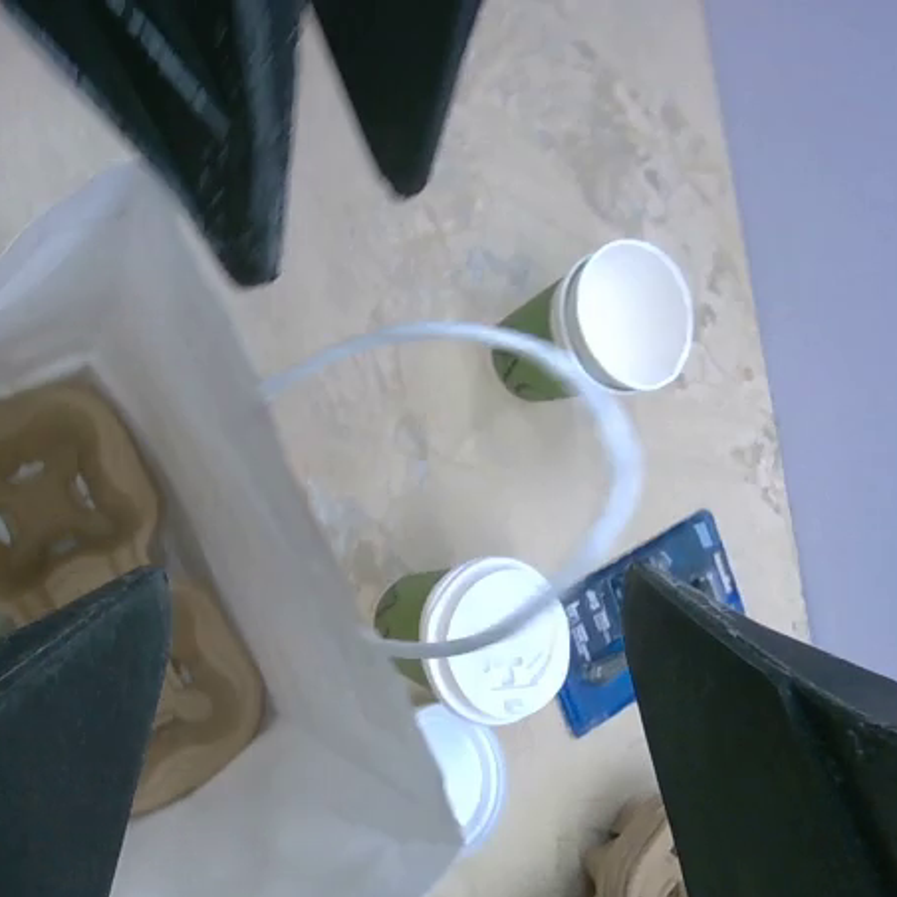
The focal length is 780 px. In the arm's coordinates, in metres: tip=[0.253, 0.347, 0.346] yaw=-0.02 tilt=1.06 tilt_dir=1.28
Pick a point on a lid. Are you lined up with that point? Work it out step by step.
Lid: pixel (463, 749)
Where the gripper would land if it went straight down: (145, 584)
Gap right in the picture ≈ 0.201 m
Gap up in the picture ≈ -0.106 m
Picture right, in the arm's axes = (cos(yaw), sin(yaw)) = (cos(-0.02), sin(-0.02)) = (1.000, -0.020)
Picture up, in the arm's axes = (-sin(yaw), cos(yaw)) = (0.020, 1.000)
Move = gap right × picture right + gap up × picture up = 0.201 × (1.000, -0.020) + (-0.106) × (0.020, 1.000) = (0.199, -0.110) m
Target = tip + move = (0.253, 0.347) + (0.199, -0.110) = (0.452, 0.237) m
Distance to move = √(0.199² + (-0.110)²) = 0.227 m
Lined up (within 0.02 m)? 0.227 ≥ 0.02, so no
